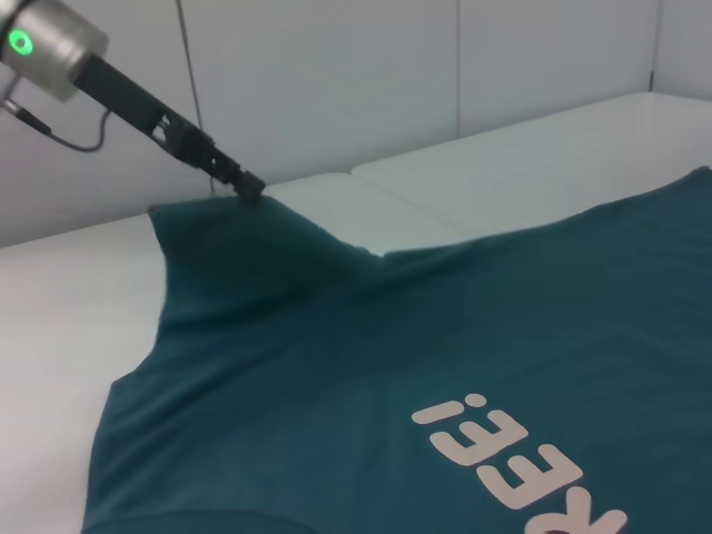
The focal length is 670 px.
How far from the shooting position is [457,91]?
101.4 cm

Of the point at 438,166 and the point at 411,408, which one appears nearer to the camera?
the point at 411,408

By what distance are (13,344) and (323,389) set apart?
0.286 meters

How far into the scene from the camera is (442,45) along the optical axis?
0.970 meters

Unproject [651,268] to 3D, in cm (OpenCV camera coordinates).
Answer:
(25.0, -0.1, 59.0)

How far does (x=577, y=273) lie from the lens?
0.595 m

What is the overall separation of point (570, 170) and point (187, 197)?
489mm

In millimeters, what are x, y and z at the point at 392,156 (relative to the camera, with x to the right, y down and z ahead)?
(43, -168, 999)

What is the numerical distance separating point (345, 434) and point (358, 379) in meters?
0.058

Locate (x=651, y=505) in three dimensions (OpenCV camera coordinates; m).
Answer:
(0.150, 0.123, 0.354)

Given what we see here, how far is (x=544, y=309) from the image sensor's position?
0.545 m

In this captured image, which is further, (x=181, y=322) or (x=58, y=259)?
(x=58, y=259)

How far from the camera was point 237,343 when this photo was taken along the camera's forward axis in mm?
534

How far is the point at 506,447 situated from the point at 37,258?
0.564 m

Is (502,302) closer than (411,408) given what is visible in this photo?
No

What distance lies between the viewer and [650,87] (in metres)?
1.197

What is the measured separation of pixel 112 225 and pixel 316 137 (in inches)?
11.49

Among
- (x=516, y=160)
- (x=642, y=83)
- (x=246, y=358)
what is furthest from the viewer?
(x=642, y=83)

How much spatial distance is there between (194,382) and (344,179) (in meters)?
0.467

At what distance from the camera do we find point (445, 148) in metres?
0.995

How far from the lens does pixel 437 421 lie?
1.413 feet

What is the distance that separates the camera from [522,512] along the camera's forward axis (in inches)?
14.11

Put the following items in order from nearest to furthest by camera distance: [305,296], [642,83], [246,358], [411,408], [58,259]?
[411,408], [246,358], [305,296], [58,259], [642,83]
